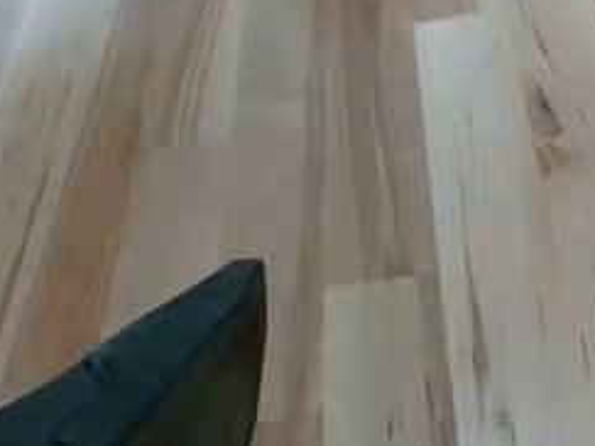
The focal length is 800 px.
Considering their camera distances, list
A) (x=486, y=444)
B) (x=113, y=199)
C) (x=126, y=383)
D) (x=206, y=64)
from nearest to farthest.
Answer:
(x=126, y=383) → (x=486, y=444) → (x=113, y=199) → (x=206, y=64)

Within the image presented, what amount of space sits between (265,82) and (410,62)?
0.070m

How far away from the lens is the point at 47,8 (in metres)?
0.464

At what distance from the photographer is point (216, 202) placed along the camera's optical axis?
34.2cm

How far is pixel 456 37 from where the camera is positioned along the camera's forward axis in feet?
1.192

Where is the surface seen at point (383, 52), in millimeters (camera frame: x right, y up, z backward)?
(41, 81, -370)

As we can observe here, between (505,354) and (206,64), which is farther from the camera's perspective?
(206,64)

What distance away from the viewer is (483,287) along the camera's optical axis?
0.283m

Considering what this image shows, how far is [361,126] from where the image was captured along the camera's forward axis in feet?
1.133

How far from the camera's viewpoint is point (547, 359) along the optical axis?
10.31 inches

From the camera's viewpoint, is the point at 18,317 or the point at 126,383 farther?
the point at 18,317

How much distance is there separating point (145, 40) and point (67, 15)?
0.202ft

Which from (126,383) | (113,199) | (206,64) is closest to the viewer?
(126,383)

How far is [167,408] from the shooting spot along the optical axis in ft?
0.228

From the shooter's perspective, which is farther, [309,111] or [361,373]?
[309,111]

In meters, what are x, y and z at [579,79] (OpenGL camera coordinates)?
(0.122, 0.062, -0.329)

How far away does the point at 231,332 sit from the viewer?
8.7cm

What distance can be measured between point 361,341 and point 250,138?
0.385 ft

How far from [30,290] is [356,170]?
14.2 cm

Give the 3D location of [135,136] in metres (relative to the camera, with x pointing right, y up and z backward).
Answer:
(-0.074, 0.041, -0.379)

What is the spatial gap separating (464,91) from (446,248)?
0.082 m

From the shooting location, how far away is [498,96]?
336mm

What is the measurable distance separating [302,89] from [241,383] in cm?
28.7
